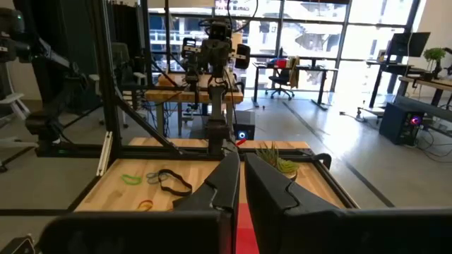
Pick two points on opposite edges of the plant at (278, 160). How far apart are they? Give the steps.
Physical size: about 11.5 cm
Endpoints: (264, 147), (292, 173)
Apparent size = sqrt((292 - 264)^2 + (173 - 147)^2) = 38 px
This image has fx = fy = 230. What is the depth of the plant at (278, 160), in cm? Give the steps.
Depth = focal length * physical size / apparent size = 230 * 11.5 / 38 = 69.6 cm
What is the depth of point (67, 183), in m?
2.022
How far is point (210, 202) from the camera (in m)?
0.061
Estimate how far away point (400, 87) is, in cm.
342.1
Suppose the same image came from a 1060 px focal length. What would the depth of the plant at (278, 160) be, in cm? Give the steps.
Depth = focal length * physical size / apparent size = 1060 * 11.5 / 38 = 320.8 cm
